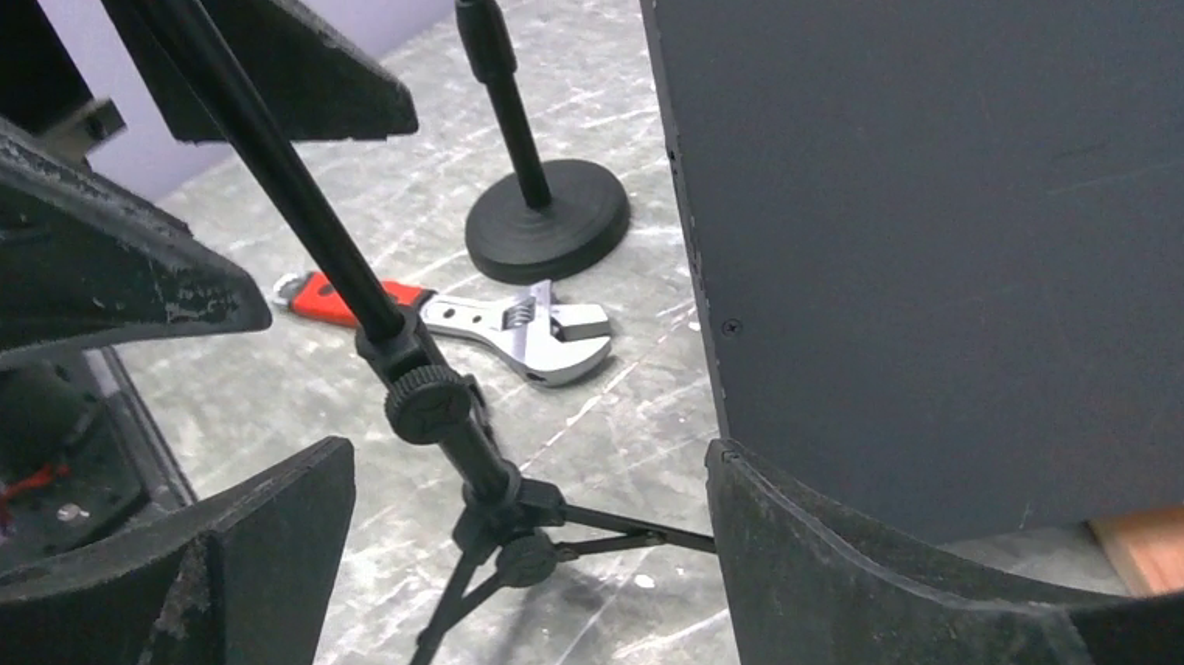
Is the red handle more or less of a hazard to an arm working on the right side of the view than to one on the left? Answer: Less.
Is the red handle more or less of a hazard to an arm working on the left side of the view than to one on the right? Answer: More.
